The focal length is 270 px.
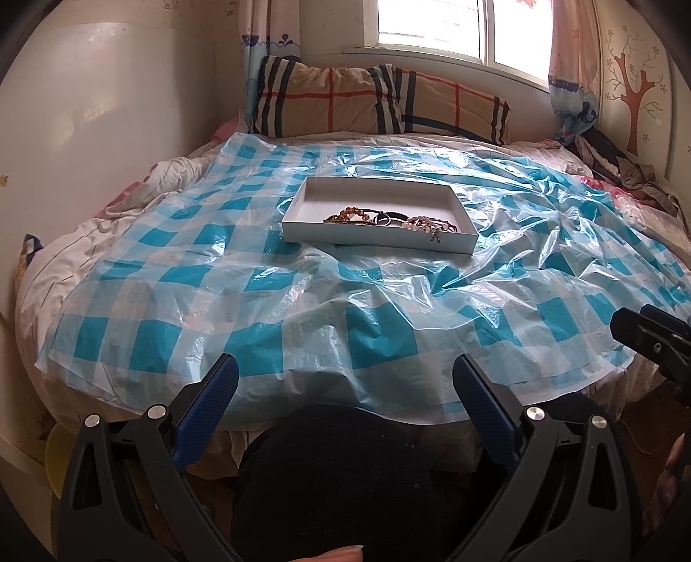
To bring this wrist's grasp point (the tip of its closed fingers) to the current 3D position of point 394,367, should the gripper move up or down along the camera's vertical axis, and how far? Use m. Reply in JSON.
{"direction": "down", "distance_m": 0.028}

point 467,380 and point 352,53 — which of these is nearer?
point 467,380

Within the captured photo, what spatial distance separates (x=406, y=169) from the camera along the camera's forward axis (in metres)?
0.674

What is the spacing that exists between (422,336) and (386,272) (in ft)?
0.459

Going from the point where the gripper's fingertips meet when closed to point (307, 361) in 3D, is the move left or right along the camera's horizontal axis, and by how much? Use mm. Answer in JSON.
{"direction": "left", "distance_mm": 28}

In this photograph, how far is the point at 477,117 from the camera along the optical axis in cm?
93.3

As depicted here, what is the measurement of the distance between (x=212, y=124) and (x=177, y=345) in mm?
1287

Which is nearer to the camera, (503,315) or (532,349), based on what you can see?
(532,349)

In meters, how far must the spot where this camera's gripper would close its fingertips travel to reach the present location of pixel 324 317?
0.100

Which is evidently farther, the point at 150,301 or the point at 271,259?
the point at 271,259

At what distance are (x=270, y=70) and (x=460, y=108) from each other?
2.752 ft

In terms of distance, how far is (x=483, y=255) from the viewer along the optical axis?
360 millimetres

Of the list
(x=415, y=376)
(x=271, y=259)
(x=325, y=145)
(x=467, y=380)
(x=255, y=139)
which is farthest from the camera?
(x=325, y=145)

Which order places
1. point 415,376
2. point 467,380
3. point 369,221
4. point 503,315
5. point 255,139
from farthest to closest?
1. point 255,139
2. point 369,221
3. point 503,315
4. point 415,376
5. point 467,380

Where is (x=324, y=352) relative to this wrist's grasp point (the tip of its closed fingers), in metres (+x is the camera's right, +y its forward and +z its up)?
(-0.015, 0.078, -0.022)

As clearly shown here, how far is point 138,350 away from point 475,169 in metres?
0.907

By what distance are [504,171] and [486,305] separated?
670mm

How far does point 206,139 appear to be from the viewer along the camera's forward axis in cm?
102.1

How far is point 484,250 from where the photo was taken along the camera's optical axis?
371 mm

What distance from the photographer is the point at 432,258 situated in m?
0.350

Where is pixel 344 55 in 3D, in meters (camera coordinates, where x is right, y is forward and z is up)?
(0.006, 0.907, 1.044)

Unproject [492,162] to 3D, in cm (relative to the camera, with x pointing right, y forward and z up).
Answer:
(51.0, 74.0, 40.5)

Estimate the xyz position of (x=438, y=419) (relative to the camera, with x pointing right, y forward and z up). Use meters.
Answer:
(0.065, 0.157, -0.094)

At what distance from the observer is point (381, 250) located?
364 mm

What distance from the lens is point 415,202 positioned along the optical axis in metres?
0.480

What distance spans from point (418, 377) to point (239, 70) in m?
1.466

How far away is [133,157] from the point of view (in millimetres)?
589
